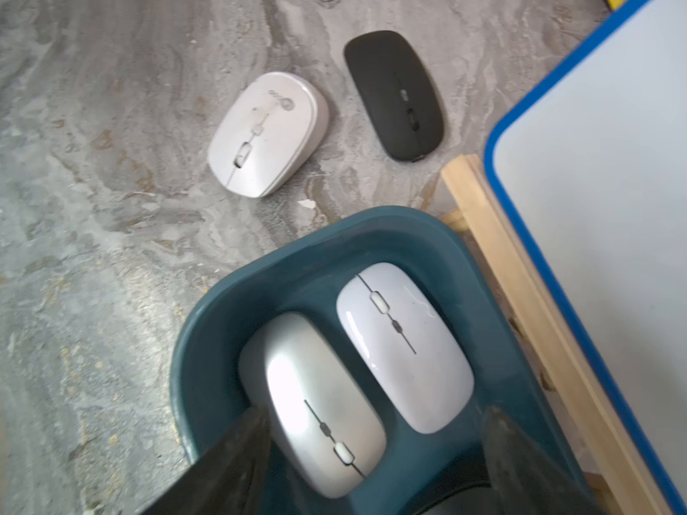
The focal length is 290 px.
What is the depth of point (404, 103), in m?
0.23
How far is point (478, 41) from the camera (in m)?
0.27
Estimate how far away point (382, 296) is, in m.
0.19
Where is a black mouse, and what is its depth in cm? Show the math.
Position in the image: (385, 66)
Endpoints: (371, 32), (424, 155)
Apparent size = √((424 − 371)² + (155 − 32)²) = 134 px
Real size ≈ 11.2 cm
Depth = focal length × real size / apparent size = 290 × 11.2 / 134 = 24.2 cm
